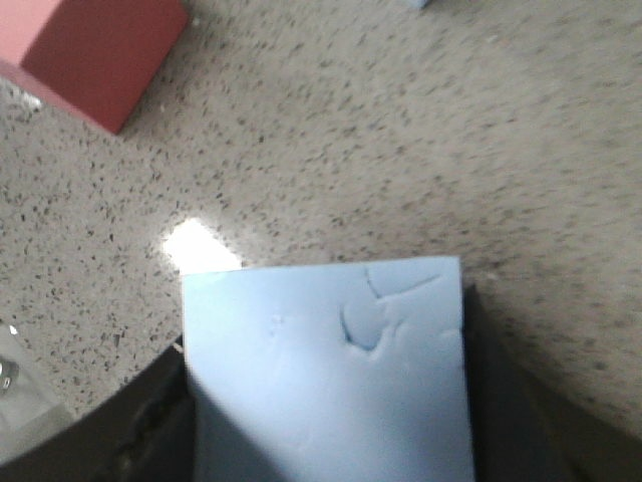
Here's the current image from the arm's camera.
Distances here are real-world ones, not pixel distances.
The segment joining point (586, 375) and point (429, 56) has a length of 12.8 cm.
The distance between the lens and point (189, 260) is 18.8 cm.
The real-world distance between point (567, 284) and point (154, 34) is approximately 17.8 cm.
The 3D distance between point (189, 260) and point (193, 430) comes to 9.5 cm.
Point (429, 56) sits 19.5 cm from the camera.
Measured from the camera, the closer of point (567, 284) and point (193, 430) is point (193, 430).
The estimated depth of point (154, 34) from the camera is 19.4 cm.
